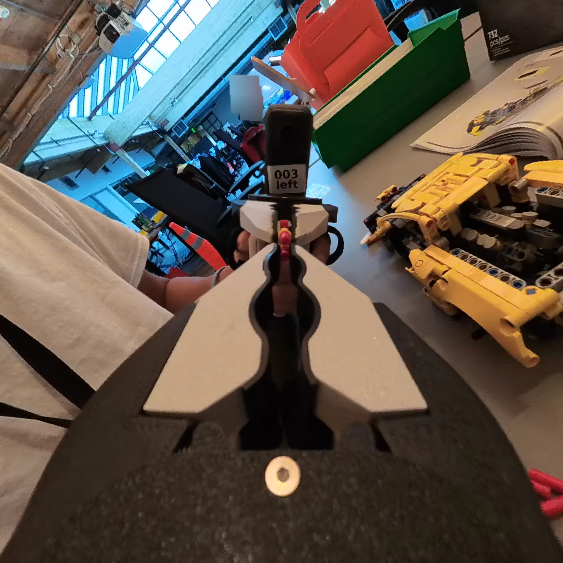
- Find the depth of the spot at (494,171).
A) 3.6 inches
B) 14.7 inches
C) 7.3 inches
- C
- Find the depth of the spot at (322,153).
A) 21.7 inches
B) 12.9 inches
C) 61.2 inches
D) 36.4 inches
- A
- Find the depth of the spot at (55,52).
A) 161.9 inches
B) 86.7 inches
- A
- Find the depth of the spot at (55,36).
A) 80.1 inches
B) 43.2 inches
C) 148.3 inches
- C
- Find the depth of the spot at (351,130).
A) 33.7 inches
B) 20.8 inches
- B
